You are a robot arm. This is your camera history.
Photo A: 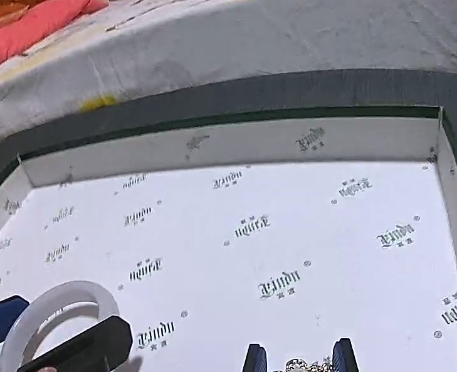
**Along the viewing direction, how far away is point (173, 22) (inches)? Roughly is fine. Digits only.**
18

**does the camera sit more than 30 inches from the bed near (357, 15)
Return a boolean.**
False

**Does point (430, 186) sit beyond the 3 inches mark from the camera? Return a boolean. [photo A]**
True

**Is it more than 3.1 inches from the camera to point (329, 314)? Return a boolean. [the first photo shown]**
True

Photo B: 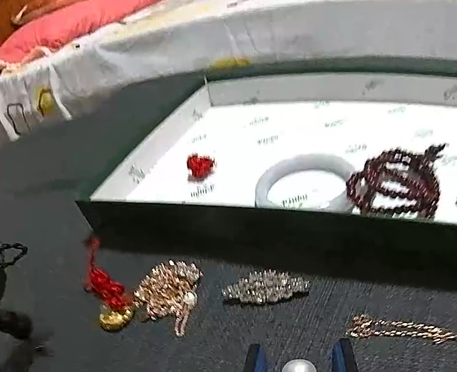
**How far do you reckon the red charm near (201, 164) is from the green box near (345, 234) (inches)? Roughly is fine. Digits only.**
6

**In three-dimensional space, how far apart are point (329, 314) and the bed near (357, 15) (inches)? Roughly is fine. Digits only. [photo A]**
14

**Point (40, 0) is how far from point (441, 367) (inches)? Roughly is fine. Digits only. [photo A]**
92

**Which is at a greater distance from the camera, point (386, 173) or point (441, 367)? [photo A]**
point (386, 173)

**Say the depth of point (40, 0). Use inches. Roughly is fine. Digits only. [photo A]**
71

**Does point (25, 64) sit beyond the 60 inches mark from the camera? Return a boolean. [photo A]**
False

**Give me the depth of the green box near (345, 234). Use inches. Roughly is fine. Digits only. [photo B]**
7

